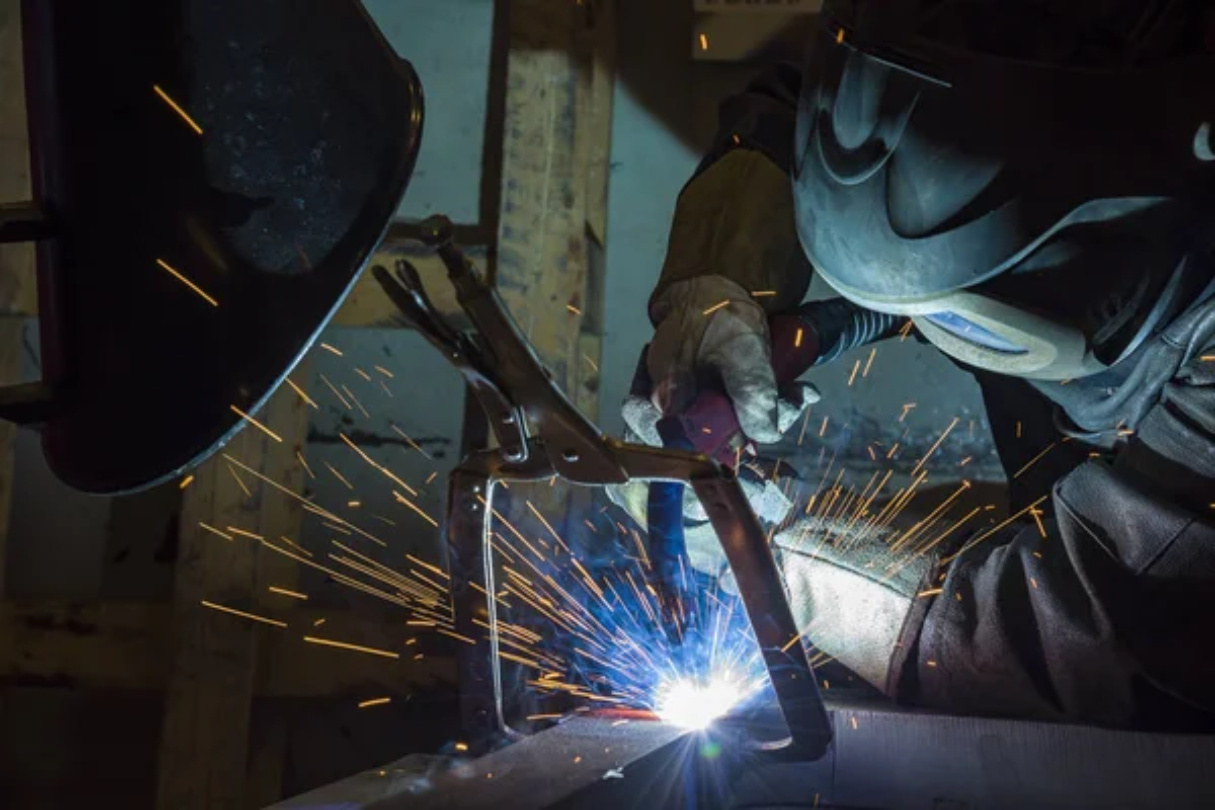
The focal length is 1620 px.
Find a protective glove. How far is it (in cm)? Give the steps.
Position in the image: (723, 300)
Opposite edges: (655, 444), (748, 150)
Size in pixels = √((748 − 655)² + (444 − 150)²) = 308 px
Real size ≈ 16.8 cm
Depth = focal length × real size / size in pixels = 1620 × 16.8 / 308 = 88.4 cm
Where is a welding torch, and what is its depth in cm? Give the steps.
Position in the image: (730, 440)
Opposite edges: (653, 586), (835, 298)
Size in pixels = √((835 − 653)² + (586 − 298)²) = 341 px
Real size ≈ 17.0 cm
Depth = focal length × real size / size in pixels = 1620 × 17.0 / 341 = 80.8 cm
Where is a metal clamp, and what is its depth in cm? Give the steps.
Position in the image: (576, 464)
Opposite edges: (373, 270), (823, 752)
Size in pixels = √((823 − 373)² + (752 − 270)²) = 659 px
Real size ≈ 26.7 cm
Depth = focal length × real size / size in pixels = 1620 × 26.7 / 659 = 65.6 cm
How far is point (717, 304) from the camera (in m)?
0.85
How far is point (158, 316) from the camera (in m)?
0.63
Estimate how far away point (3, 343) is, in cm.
87.2
